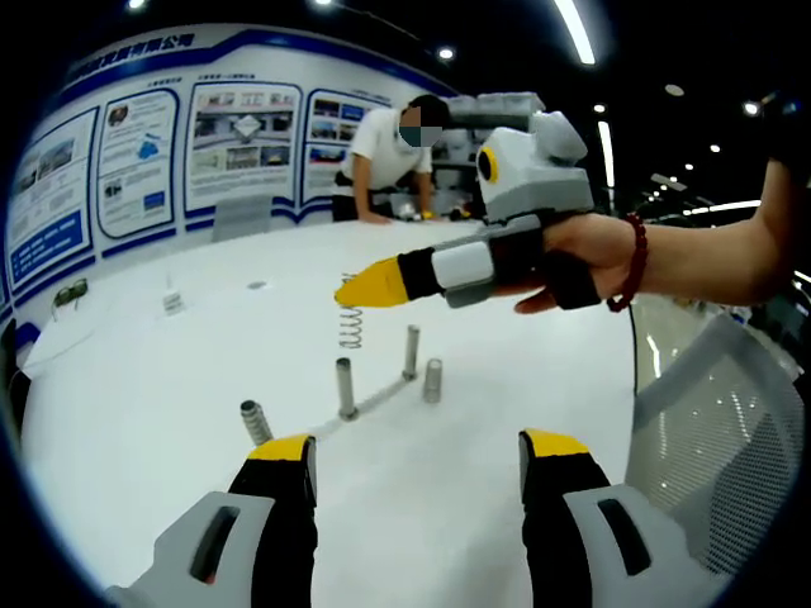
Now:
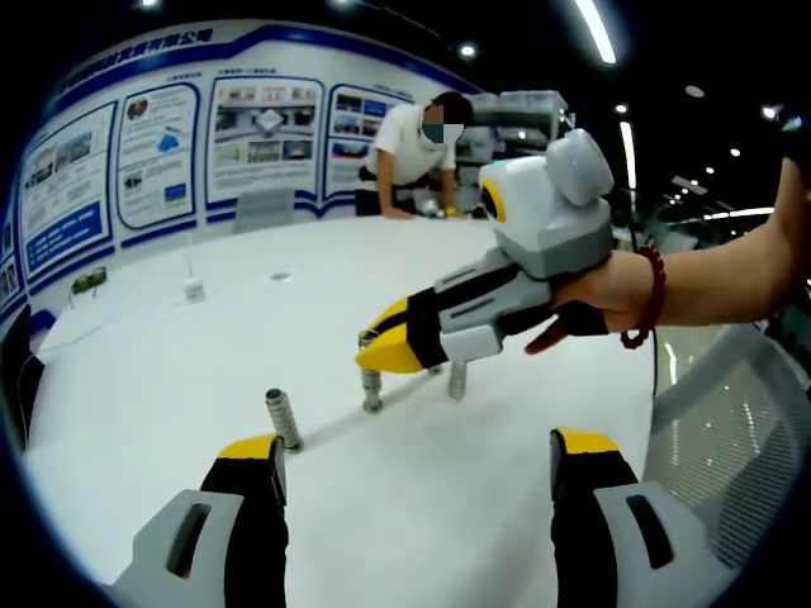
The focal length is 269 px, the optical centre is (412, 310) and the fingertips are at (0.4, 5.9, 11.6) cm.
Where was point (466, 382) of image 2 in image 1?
[441, 386]
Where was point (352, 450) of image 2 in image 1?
[330, 458]
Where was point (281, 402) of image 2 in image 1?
[256, 413]
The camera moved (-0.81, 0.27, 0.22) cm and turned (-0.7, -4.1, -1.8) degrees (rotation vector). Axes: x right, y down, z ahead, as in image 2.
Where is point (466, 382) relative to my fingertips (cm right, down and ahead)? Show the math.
Same point in image 1: (441, 386)
Lens distortion: small
With the camera's turn undone = (441, 386) rotated by (0.7, 4.1, 1.8) degrees = (458, 384)
Parallax in x = 458 - 466 = -8 px, too small to triangulate
Estimated depth ≈ 25.9 cm
Right of the camera ≈ 5.4 cm
Down from the camera ≈ 7.2 cm
From the fingertips = (right, down, depth) - fingertips = (5.4, 7.2, 25.9) - (0.4, 5.9, 11.6) = (5.0, 1.3, 14.3) cm
Between the fingers? no
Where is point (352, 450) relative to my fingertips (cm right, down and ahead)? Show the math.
Same point in image 1: (330, 458)
Lens distortion: too large to triangulate
Estimated depth ≈ 18.0 cm
Right of the camera ≈ -4.5 cm
Down from the camera ≈ 10.6 cm
From the fingertips = (right, down, depth) - fingertips = (-4.5, 10.6, 18.0) - (0.4, 5.9, 11.6) = (-4.9, 4.7, 6.4) cm
Between the fingers? no
